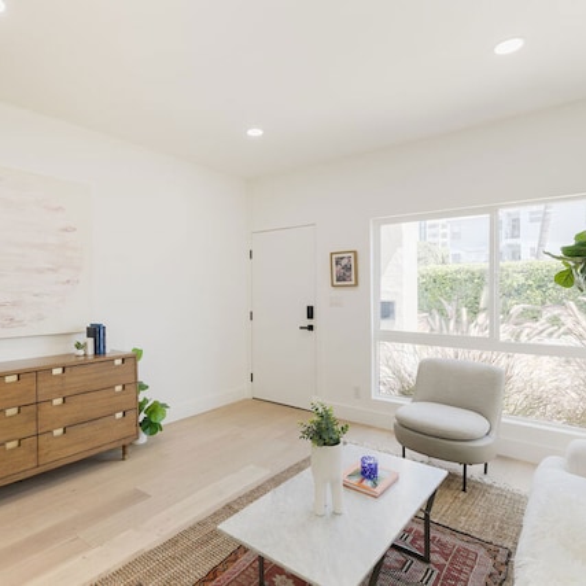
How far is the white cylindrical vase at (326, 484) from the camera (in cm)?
165.1
